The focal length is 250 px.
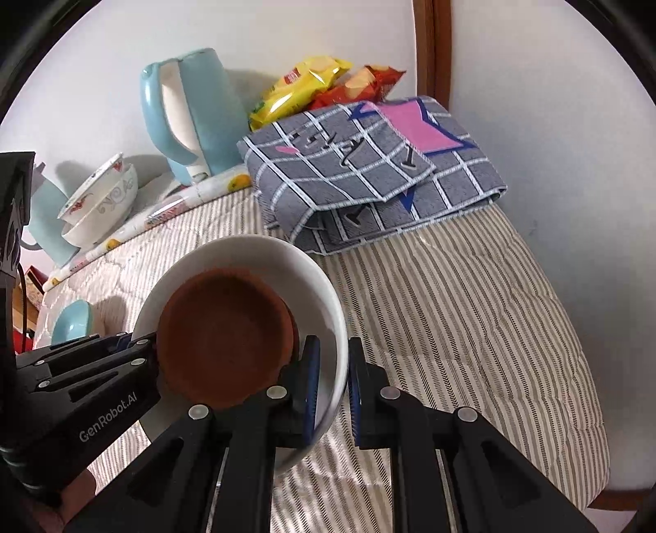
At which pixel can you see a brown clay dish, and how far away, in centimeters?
[226,328], 12.9 centimeters

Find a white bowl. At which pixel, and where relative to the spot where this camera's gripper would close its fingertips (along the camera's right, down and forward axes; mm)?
(254, 254), offset (-44, -50, 3)

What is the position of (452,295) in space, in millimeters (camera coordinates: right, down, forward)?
(102, 14, 199)

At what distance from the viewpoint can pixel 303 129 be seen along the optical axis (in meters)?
0.252

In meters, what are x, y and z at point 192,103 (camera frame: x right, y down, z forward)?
(-0.182, -0.228, 0.229)

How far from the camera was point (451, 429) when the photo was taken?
6.2cm

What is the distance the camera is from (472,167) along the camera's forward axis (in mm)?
227

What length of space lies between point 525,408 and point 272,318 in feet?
0.661

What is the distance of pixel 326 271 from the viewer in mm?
226

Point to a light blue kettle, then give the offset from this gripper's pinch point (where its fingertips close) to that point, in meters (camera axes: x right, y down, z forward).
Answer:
(193,111), offset (-0.183, -0.255, 0.107)

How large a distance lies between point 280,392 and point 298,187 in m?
0.167

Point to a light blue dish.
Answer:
(72, 324)

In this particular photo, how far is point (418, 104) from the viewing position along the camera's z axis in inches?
10.27

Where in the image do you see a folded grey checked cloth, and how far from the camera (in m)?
[369, 172], 0.243 m

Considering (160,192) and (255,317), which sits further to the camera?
(160,192)

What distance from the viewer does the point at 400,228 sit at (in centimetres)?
24.1

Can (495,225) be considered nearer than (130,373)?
No

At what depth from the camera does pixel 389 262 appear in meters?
0.224

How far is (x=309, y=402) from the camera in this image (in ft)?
0.248

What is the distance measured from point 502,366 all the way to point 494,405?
0.033m

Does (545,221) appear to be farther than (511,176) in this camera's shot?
No

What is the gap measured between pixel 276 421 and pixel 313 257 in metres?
0.179
